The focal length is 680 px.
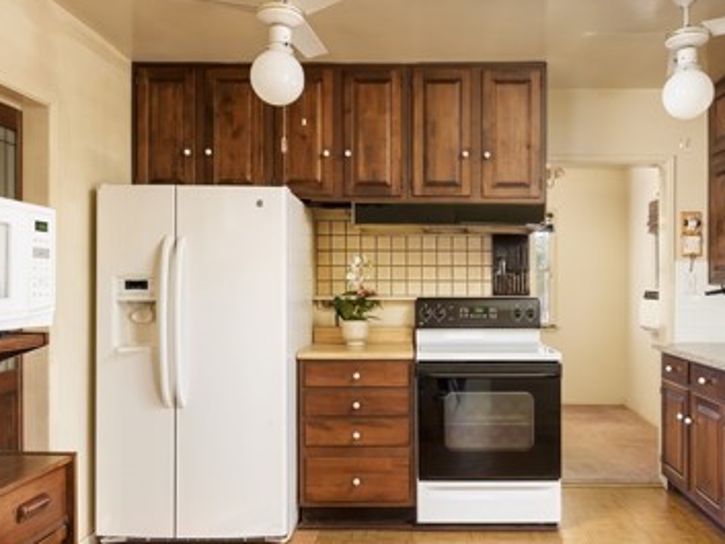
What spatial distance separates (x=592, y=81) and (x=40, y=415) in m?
3.37

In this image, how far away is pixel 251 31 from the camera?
3.22 meters

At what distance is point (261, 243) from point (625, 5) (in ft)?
6.24

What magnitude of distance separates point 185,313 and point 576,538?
218cm

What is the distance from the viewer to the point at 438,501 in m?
3.41

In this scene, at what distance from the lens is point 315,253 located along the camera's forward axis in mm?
4145

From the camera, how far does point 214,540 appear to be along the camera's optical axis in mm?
3292

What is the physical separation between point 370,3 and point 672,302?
2605 mm

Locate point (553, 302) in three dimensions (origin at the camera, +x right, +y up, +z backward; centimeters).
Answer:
(195, -31, -676)

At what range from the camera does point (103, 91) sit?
3.42 m

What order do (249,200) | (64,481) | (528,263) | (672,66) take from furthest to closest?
(528,263) → (249,200) → (672,66) → (64,481)

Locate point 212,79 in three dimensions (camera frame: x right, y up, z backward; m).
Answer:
(-0.80, 1.04, -3.68)

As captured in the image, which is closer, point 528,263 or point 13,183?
point 13,183

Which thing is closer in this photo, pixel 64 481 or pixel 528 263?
pixel 64 481

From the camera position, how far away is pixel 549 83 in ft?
13.0

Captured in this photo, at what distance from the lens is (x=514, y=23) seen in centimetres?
306

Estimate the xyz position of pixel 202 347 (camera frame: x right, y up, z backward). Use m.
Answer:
(-0.75, -0.36, -3.22)

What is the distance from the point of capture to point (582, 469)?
14.7ft

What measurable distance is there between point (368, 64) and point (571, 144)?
1378 mm

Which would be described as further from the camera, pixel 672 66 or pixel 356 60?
pixel 356 60

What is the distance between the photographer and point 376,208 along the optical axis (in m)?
3.69

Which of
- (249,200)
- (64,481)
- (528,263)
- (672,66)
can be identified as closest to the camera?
(64,481)

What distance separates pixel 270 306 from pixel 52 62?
1.40m
